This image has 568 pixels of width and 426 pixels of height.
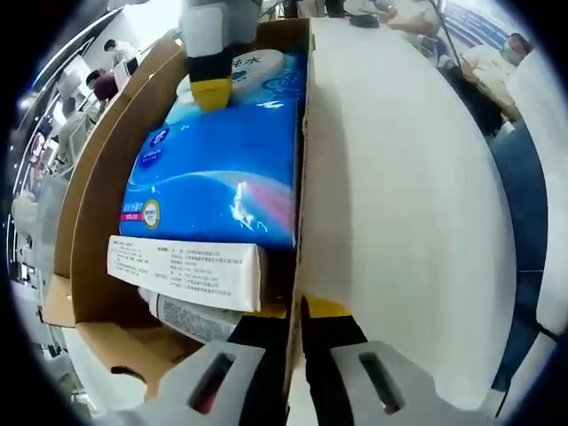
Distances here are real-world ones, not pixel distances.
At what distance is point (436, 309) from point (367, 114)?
202 millimetres

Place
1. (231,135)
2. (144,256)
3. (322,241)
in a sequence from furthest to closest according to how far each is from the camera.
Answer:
1. (322,241)
2. (231,135)
3. (144,256)

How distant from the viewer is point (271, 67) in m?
0.11

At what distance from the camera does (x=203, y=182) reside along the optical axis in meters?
0.09

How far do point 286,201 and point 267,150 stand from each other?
1.21 inches

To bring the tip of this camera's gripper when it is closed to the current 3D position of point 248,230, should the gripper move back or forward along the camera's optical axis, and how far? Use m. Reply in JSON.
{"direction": "back", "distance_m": 0.045}

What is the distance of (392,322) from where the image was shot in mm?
113

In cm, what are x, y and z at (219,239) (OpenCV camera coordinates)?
(-3.3, 1.1, 8.0)

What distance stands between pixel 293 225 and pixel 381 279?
0.301 ft

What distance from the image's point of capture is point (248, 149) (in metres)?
0.09

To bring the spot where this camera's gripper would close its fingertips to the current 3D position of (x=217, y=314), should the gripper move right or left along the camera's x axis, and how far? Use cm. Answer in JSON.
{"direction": "left", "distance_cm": 3.9}

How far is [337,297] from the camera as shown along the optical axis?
0.12m

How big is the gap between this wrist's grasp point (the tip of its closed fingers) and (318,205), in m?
0.07

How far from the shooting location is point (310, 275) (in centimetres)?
13.3

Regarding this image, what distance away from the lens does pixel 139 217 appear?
8.7cm

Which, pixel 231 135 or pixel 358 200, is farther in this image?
pixel 358 200

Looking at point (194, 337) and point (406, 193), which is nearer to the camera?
point (194, 337)

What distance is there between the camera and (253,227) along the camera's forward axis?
3.13 inches

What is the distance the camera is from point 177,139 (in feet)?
0.34

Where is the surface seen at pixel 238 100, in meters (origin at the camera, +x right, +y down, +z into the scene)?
(-0.040, -0.083, 0.114)

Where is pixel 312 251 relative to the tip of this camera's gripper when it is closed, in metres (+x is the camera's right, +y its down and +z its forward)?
(0.017, -0.023, 0.013)

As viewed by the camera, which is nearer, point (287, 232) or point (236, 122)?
point (287, 232)

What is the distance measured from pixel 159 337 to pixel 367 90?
1.074ft

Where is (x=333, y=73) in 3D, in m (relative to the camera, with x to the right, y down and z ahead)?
(0.055, -0.195, 0.199)

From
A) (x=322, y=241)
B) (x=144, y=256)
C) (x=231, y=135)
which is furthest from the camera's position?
(x=322, y=241)

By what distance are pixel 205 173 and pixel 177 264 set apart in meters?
0.05

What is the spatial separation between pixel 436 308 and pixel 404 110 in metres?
0.21
